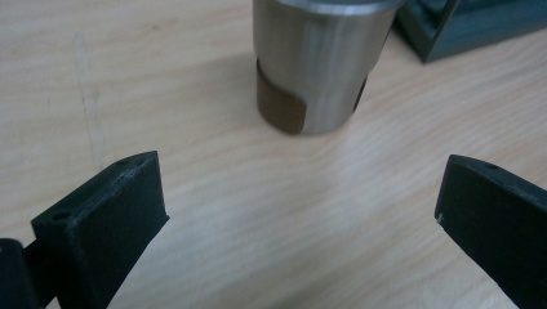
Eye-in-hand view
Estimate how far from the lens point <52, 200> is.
Roughly 14.9 cm.
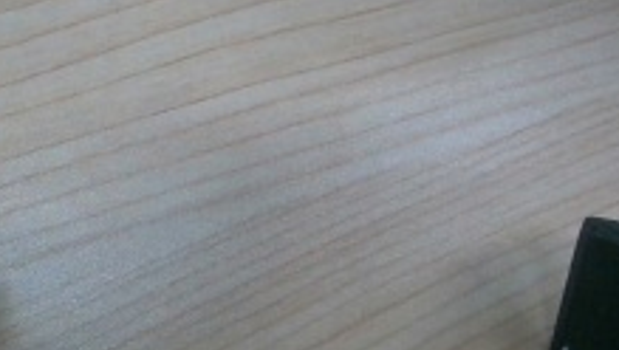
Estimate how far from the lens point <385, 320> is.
Roughly 10.4 cm.
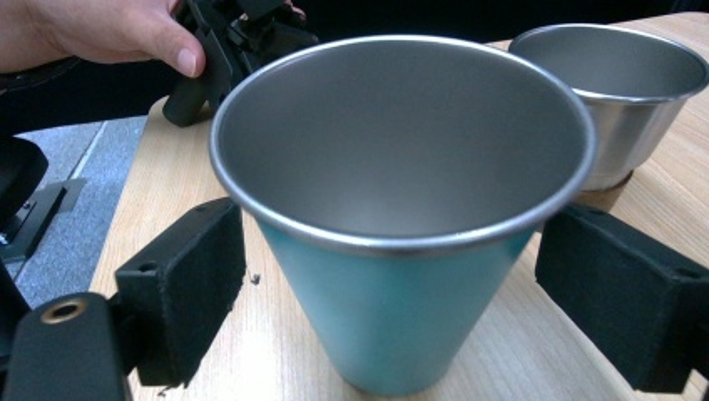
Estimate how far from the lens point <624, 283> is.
Roughly 6.9 cm.
